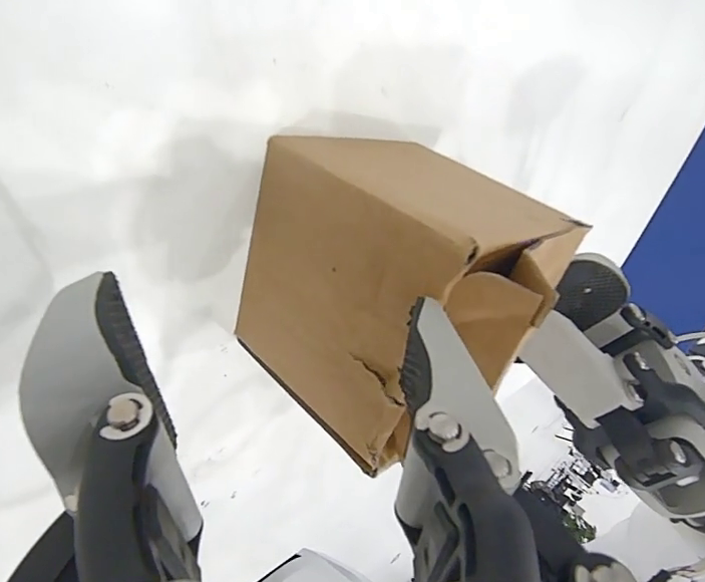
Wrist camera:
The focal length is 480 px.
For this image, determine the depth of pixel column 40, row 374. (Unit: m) Close to 0.081 m.
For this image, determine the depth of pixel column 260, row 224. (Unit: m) Close to 0.166 m.
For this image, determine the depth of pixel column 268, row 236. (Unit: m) Close to 0.165 m.
